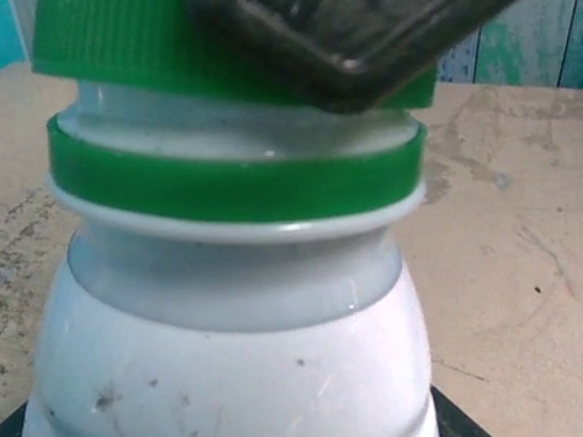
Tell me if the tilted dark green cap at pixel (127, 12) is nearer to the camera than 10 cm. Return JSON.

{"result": true}

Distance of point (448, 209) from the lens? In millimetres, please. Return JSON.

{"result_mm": 385}

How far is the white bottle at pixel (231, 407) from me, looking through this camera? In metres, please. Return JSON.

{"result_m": 0.048}

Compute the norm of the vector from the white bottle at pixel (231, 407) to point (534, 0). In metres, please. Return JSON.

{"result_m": 0.613}

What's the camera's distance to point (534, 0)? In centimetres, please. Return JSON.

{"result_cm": 56.6}

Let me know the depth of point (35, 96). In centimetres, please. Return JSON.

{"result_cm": 59.7}

